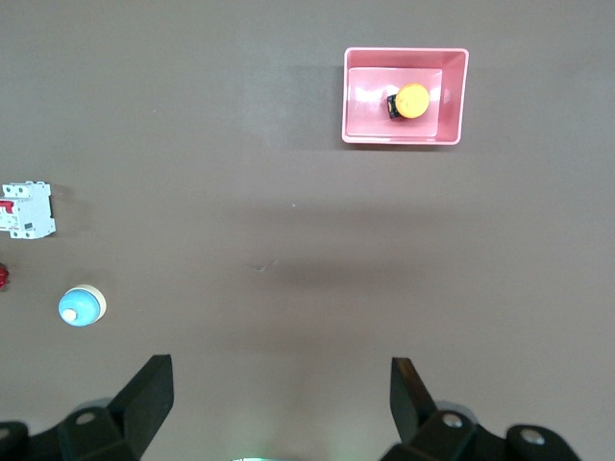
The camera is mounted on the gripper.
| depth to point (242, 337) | 59.9 cm |
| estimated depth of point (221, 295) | 58.3 cm |
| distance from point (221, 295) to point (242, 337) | 7.9 cm |
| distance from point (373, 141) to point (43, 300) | 57.1 cm |
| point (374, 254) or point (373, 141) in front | Point (373, 141) |
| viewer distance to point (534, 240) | 54.7 cm |
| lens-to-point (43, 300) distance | 59.5 cm |
